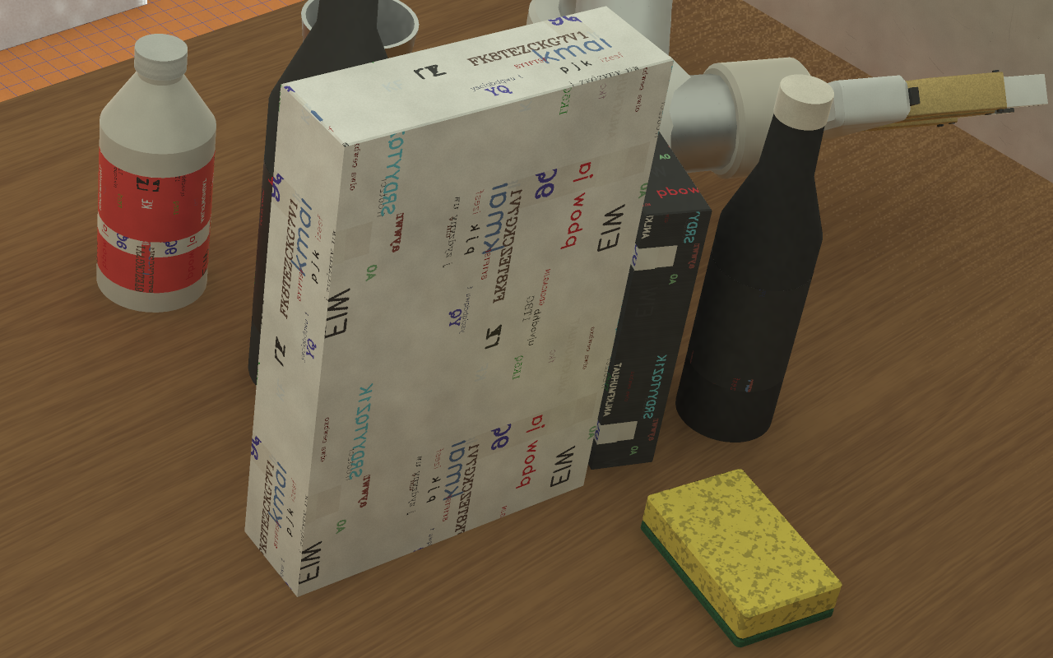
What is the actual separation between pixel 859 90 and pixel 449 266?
1.314 ft

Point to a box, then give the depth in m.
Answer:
(444, 287), 1.042 m

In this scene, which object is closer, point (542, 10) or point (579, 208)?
point (579, 208)

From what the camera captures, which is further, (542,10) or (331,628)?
(542,10)

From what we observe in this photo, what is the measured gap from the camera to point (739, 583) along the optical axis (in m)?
1.138

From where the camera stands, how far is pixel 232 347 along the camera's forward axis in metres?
1.274

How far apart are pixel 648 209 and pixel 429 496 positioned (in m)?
0.193

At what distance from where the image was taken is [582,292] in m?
1.111

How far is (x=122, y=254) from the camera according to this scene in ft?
4.155

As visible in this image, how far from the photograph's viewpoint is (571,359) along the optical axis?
1.141 metres

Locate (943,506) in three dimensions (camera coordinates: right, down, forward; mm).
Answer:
(246, 105, 1252)

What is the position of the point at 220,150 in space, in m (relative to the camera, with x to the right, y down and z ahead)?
(-0.207, -0.121, 1.436)

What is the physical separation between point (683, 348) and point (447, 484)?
0.826ft

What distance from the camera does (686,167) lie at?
133.7 centimetres

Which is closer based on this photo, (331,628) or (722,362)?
(331,628)

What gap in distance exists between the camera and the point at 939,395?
133.5 cm

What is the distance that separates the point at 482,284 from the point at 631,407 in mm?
185

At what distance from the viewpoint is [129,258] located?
1.266 m
